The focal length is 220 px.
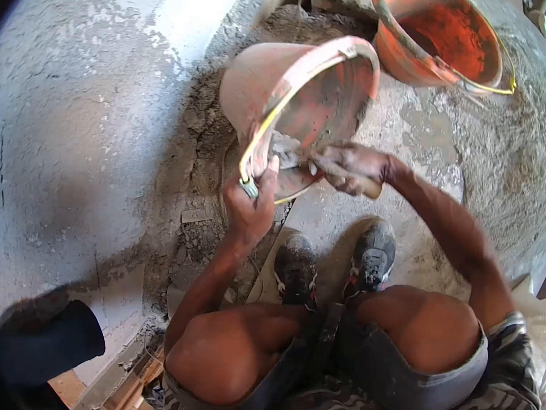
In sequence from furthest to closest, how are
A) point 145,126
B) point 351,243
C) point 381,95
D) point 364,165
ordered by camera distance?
1. point 351,243
2. point 381,95
3. point 145,126
4. point 364,165

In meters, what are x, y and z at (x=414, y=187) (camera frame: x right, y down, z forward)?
(0.214, -0.027, 0.288)

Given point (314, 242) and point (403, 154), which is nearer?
point (403, 154)

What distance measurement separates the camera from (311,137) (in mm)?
457

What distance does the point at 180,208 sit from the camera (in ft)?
1.865

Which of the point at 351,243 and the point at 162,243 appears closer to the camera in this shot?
the point at 351,243

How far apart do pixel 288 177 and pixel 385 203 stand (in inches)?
9.78

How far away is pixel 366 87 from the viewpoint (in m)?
0.361

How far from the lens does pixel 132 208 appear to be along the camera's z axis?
0.443 m

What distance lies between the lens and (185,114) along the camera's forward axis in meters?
0.461

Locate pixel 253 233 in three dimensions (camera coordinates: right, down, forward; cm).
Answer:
(-2.6, 3.7, 28.6)

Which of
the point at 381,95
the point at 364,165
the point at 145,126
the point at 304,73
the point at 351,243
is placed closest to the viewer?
the point at 304,73

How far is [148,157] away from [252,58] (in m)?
0.307

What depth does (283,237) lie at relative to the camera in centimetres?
54.2

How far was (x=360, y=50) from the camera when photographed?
234 mm

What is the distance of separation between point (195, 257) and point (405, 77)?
2.340ft

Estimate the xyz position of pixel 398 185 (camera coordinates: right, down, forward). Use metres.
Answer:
(0.198, -0.031, 0.310)

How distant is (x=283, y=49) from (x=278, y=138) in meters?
0.181

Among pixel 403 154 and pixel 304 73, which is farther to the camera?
pixel 403 154

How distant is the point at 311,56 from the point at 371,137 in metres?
0.300

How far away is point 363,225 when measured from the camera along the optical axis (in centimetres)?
49.2

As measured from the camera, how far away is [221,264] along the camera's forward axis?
296 millimetres

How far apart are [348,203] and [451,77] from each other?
1.144 feet
